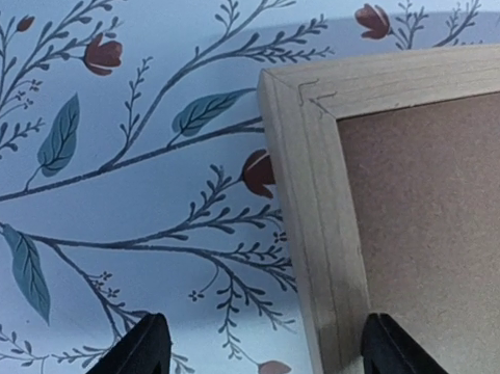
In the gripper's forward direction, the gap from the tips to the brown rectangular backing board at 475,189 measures 3.8 centimeters.
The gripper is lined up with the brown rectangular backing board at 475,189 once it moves 7.8 centimeters to the right and 2.5 centimeters up.
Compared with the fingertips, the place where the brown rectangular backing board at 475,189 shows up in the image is higher.
